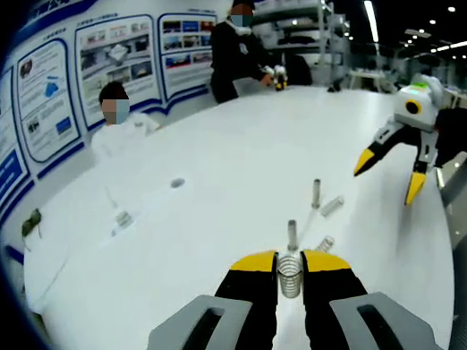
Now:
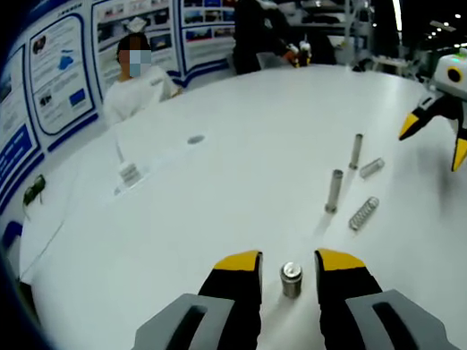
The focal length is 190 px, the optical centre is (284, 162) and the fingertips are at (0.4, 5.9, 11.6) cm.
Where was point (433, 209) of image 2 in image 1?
[391, 239]
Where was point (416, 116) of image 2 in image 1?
[372, 152]
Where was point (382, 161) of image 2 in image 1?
[342, 198]
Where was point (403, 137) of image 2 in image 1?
[358, 172]
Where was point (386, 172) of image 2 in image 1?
[348, 206]
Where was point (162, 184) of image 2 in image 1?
[152, 229]
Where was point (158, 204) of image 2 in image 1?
[151, 247]
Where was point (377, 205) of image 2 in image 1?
[333, 243]
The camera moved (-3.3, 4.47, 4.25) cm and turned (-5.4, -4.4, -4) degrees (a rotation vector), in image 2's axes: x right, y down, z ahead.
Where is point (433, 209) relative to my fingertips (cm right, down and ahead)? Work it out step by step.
Same point in image 1: (391, 239)
Lens distortion: too large to triangulate
Estimated depth ≈ 20.7 cm
Right of the camera ≈ 21.6 cm
Down from the camera ≈ 6.8 cm
Offset = (right, down, depth) − fingertips = (21.6, 6.8, 20.7) − (0.4, 5.9, 11.6) = (21.2, 0.9, 9.1) cm
Between the fingers? no
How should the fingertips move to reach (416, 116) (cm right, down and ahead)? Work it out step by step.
Same point in image 1: (372, 152)
Lens distortion: too large to triangulate
Estimated depth ≈ 23.2 cm
Right of the camera ≈ 20.0 cm
Down from the camera ≈ -6.9 cm
Offset = (right, down, depth) − fingertips = (20.0, -6.9, 23.2) − (0.4, 5.9, 11.6) = (19.6, -12.8, 11.6) cm
Between the fingers? no
